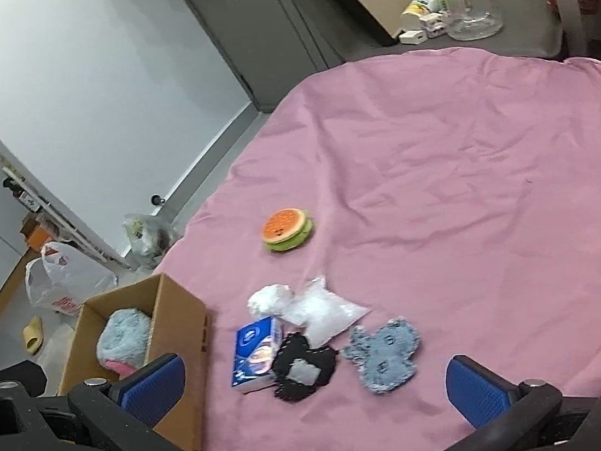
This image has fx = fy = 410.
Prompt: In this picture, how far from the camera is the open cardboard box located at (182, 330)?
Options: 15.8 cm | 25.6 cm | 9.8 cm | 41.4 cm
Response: 41.4 cm

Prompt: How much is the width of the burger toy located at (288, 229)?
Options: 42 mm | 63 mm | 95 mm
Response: 63 mm

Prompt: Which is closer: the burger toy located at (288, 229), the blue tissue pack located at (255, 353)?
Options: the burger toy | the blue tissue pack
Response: the blue tissue pack

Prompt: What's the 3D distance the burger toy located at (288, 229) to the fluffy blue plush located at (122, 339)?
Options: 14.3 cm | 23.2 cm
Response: 23.2 cm

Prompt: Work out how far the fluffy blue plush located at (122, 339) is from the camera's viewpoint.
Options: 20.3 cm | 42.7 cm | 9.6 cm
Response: 42.7 cm

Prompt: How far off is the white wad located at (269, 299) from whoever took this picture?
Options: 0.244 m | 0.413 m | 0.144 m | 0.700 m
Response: 0.413 m

